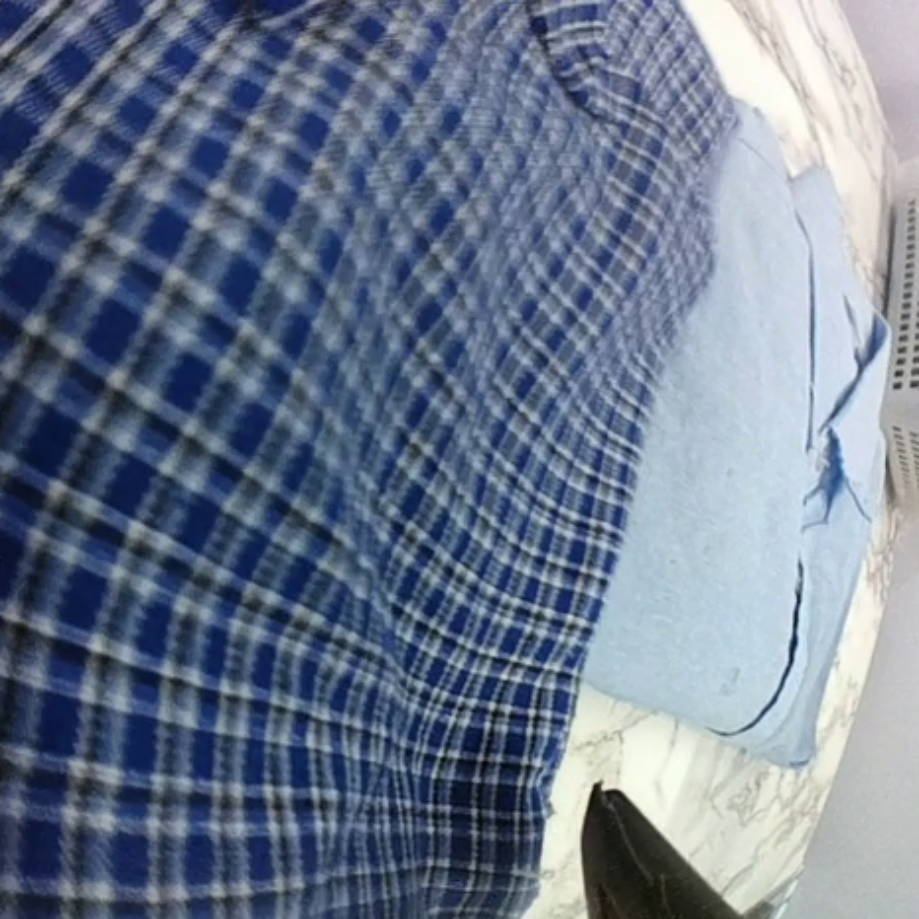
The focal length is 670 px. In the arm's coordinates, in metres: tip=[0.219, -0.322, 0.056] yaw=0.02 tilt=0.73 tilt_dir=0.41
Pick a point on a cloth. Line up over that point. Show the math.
Cloth: at (139, 217)
Going straight down, the gripper lands at: (423, 828)
Offset right in the picture ~ -0.036 m
Offset up in the picture ~ 0.082 m
Picture right, in the arm's axes = (cos(yaw), sin(yaw)) = (cos(0.02), sin(0.02)) = (1.000, 0.020)
Picture up, in the arm's axes = (-sin(yaw), cos(yaw)) = (-0.020, 1.000)
Move = offset right * picture right + offset up * picture up = -0.036 * (1.000, 0.020) + 0.082 * (-0.020, 1.000) = (-0.038, 0.081) m
New position = tip + move = (0.219, -0.322) + (-0.038, 0.081) = (0.181, -0.241) m
Distance to move = sqrt((-0.038)**2 + 0.081**2) = 0.089 m
Lined up before moving (within 0.02 m)? 0.089 >= 0.02, so no
